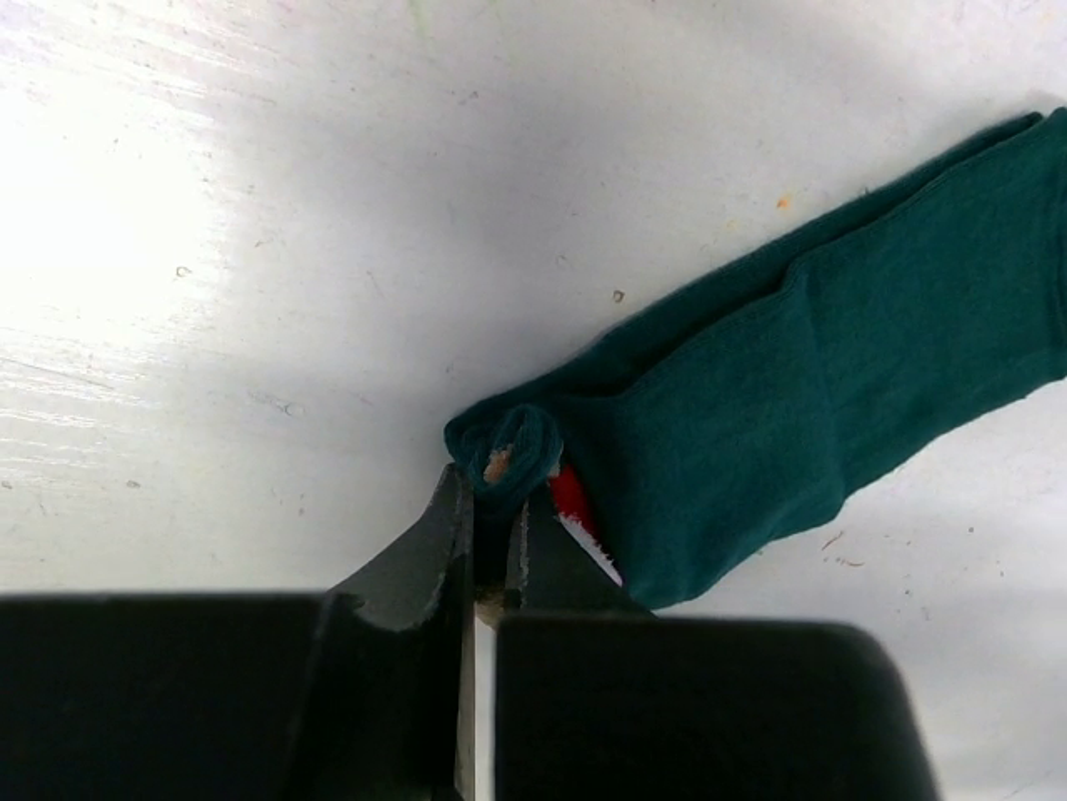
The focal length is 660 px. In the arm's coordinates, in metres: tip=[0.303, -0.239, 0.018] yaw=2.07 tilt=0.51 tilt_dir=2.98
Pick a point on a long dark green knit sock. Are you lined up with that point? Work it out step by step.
Long dark green knit sock: at (721, 424)
Where the gripper would land: (492, 457)
Gap right in the image ≈ 0.057 m
Gap up in the image ≈ 0.005 m
Image right, in the arm's axes = (cos(yaw), sin(yaw)) = (cos(2.07), sin(2.07)) = (-0.479, 0.878)
Image up, in the arm's axes = (-sin(yaw), cos(yaw)) = (-0.878, -0.479)
Move = gap right · image right + gap up · image up = 0.057 · (-0.479, 0.878) + 0.005 · (-0.878, -0.479) = (-0.032, 0.048) m
New position = tip + move = (0.303, -0.239) + (-0.032, 0.048) = (0.271, -0.191) m
Distance to move = √((-0.032)² + 0.048²) = 0.058 m
Lined up (within 0.02 m)? 0.058 ≥ 0.02, so no
